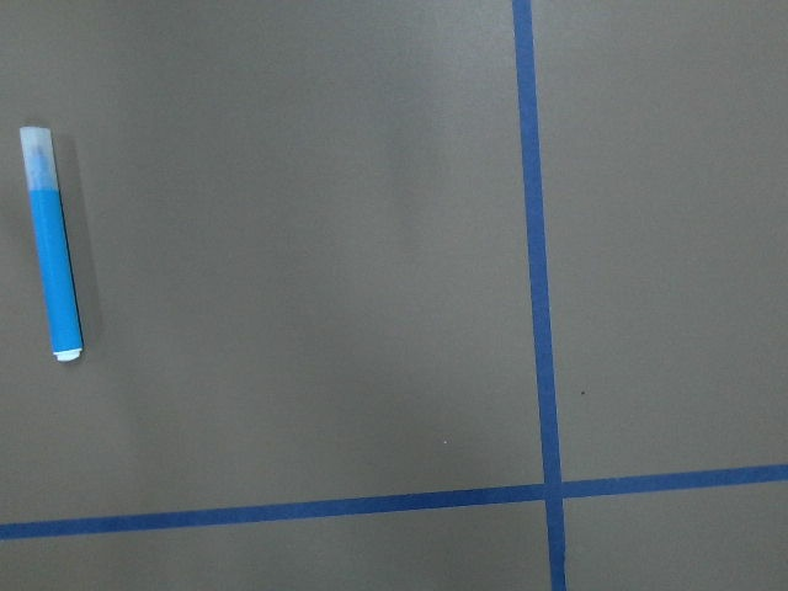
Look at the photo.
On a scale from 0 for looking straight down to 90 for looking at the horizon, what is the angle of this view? 5 degrees.
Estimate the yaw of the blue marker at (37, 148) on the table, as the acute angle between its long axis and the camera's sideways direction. 83 degrees.
